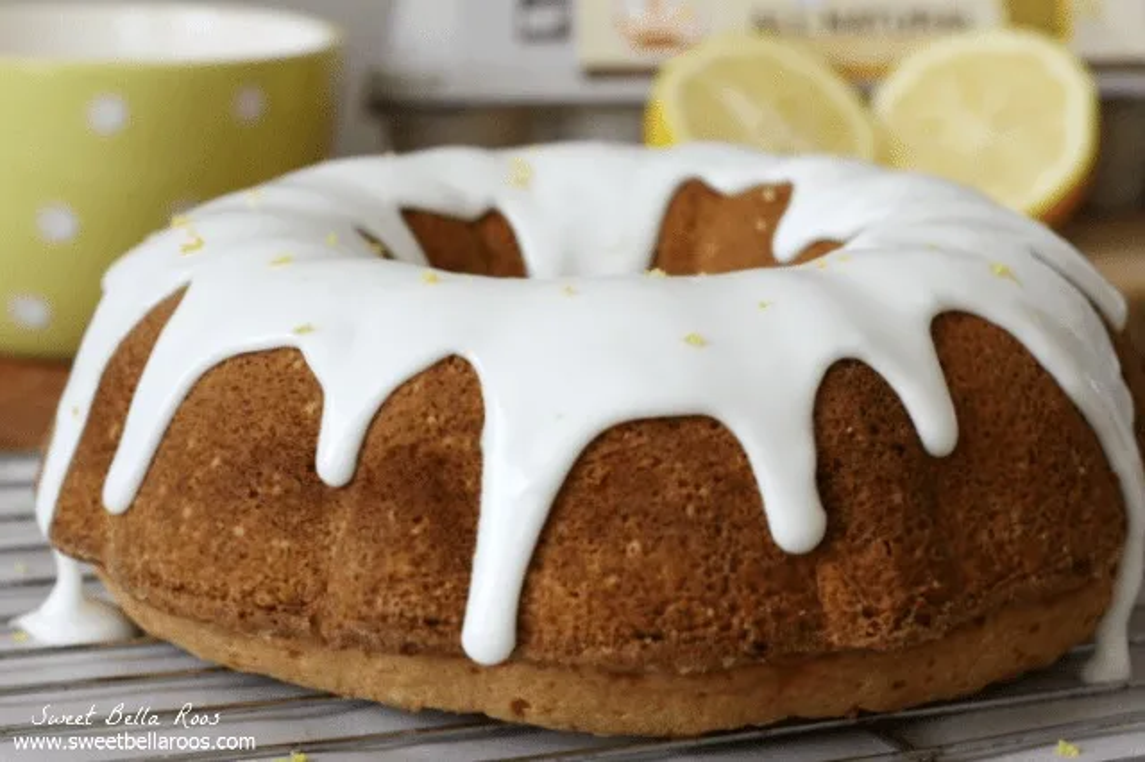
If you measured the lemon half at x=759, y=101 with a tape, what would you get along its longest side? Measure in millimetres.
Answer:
About 67 mm.
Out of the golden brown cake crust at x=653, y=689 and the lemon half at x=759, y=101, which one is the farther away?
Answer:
That's the lemon half.
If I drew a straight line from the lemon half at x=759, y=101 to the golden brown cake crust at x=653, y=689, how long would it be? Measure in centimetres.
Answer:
My estimate is 29.7 cm.
